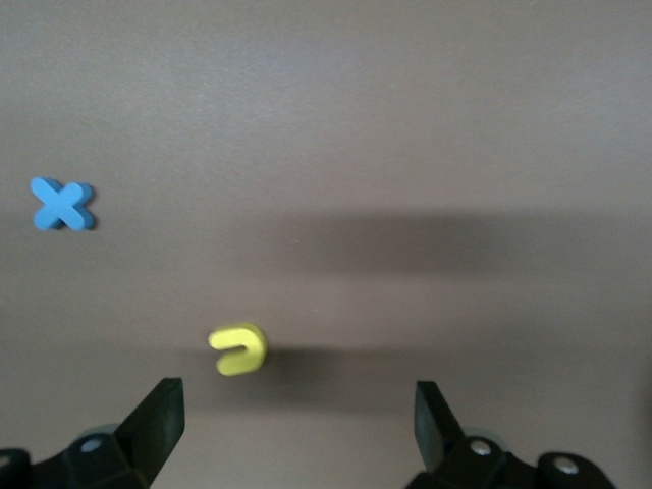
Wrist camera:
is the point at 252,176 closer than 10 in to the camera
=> yes
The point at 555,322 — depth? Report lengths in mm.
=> 195 mm
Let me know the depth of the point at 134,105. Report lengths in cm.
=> 18.2 cm
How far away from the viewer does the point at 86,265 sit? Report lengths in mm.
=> 196 mm
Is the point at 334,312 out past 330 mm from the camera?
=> no
